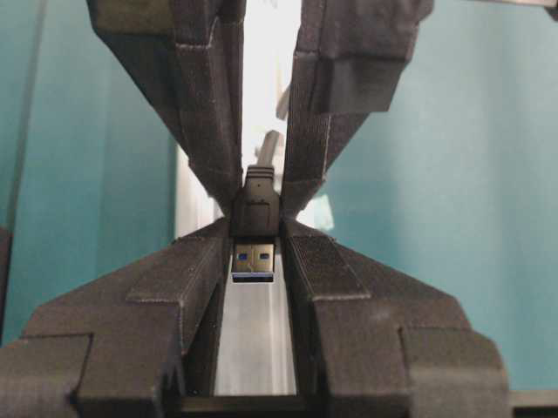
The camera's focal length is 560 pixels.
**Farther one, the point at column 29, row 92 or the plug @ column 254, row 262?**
point at column 29, row 92

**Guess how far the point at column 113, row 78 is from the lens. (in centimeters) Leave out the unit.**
29.6

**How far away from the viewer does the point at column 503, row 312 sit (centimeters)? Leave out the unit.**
24.6

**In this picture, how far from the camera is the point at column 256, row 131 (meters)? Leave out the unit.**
0.268

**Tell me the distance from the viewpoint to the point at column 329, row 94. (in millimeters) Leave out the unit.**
109

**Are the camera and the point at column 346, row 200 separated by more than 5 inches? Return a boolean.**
True

